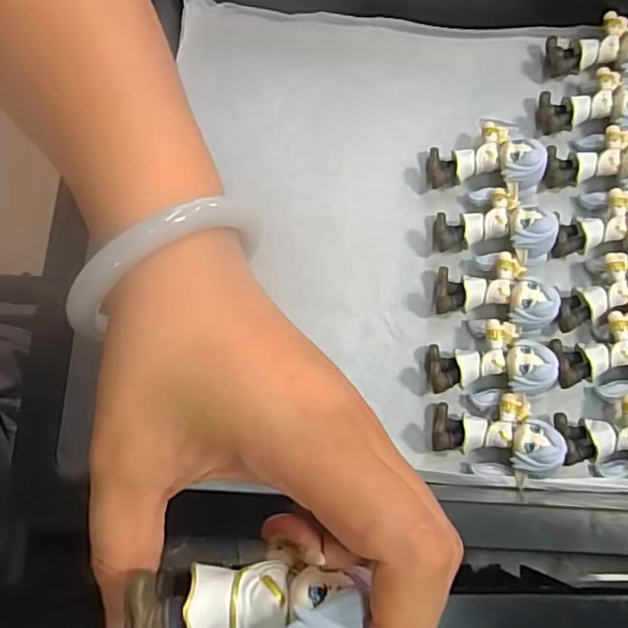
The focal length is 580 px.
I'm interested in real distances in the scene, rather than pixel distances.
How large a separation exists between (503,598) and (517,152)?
0.720 feet

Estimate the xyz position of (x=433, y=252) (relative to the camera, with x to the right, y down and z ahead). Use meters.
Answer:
(0.068, -0.035, 0.330)

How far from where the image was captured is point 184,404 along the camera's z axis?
14.4cm

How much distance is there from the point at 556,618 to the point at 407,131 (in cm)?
25.7

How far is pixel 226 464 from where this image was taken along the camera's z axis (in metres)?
0.144

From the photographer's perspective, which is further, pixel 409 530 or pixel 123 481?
pixel 123 481

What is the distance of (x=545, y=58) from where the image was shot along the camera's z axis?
0.350 metres

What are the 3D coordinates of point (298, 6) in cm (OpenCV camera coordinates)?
(-0.9, -18.3, 34.7)

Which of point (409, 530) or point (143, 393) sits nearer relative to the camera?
point (409, 530)

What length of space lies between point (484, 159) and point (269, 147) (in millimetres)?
119

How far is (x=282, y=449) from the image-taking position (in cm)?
13.5

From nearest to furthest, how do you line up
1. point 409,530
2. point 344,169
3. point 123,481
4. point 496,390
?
point 409,530, point 123,481, point 496,390, point 344,169

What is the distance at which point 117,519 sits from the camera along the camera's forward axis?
0.144 m

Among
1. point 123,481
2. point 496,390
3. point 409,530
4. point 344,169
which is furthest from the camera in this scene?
point 344,169

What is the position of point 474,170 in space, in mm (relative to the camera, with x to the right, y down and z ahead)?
(89, -80, 322)

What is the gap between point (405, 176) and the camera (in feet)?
1.107

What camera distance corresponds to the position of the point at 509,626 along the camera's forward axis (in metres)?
0.207

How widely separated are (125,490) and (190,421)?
0.076 feet

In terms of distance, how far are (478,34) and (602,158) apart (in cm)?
11.2

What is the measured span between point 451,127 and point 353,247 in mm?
96

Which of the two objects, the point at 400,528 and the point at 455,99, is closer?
the point at 400,528

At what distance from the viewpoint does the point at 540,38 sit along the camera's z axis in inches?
14.00

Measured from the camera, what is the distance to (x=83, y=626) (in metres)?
0.214
